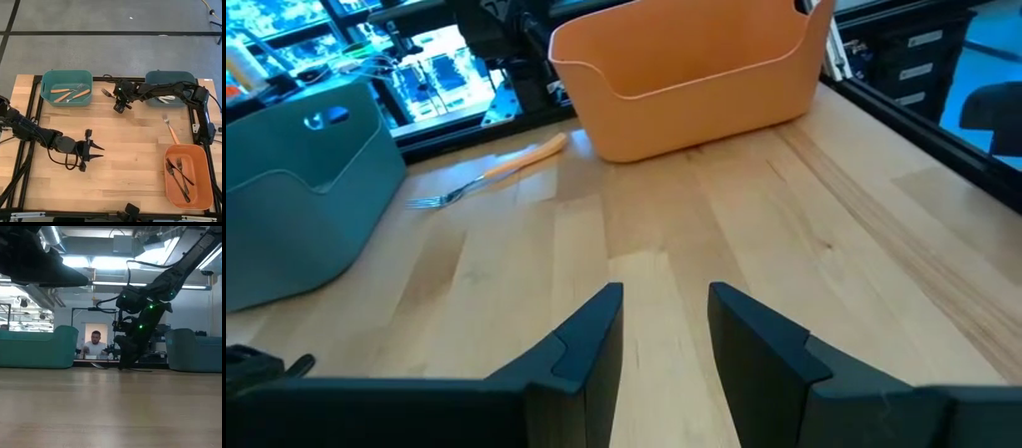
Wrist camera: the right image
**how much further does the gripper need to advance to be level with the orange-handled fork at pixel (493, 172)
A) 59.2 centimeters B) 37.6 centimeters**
B

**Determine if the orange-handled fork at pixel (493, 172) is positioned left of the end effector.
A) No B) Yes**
B

